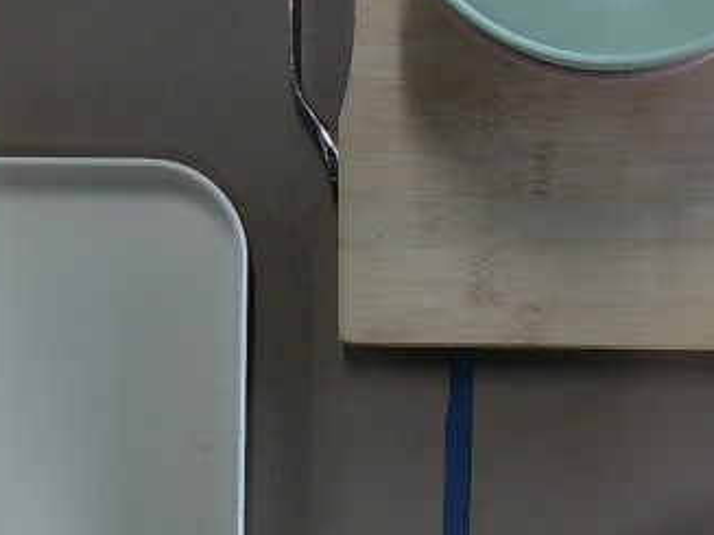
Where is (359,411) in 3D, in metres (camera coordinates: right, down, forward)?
(0.001, 0.053, 0.371)

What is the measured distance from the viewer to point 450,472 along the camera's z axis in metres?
0.364

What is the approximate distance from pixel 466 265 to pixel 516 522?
3.79 inches

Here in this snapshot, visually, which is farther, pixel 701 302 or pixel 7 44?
pixel 7 44

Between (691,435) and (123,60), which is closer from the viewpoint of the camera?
(691,435)

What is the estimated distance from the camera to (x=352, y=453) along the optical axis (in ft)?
1.215

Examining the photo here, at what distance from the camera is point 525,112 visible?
35.1 centimetres

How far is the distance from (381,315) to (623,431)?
9.7 centimetres

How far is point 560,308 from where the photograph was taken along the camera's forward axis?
1.141ft

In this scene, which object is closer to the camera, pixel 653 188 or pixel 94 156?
pixel 653 188

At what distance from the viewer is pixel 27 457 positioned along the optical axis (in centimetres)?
38.5

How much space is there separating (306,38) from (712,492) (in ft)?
0.727

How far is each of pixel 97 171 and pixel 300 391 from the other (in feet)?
0.363

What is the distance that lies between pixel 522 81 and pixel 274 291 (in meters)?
0.118

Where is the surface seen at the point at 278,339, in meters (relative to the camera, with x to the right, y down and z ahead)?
(-0.029, 0.027, 0.376)

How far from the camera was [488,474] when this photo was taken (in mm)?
363

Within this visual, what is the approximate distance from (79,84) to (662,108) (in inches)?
8.35

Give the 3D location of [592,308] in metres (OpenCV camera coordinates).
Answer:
(0.082, 0.014, 0.346)

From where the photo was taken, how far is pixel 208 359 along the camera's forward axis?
37.8 cm

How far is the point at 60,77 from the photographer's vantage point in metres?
0.390

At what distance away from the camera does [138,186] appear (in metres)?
0.385
